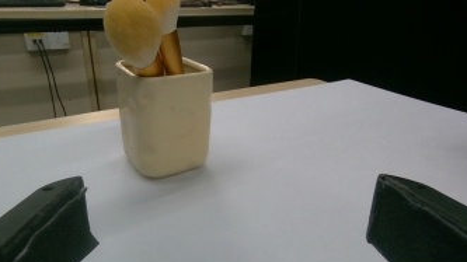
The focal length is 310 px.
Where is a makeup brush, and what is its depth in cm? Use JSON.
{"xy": [131, 20], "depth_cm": 21.4}
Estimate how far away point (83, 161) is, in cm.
35.4
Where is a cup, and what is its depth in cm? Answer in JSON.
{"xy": [163, 101], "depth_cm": 27.8}
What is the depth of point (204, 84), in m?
0.293
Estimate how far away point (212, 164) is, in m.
0.357
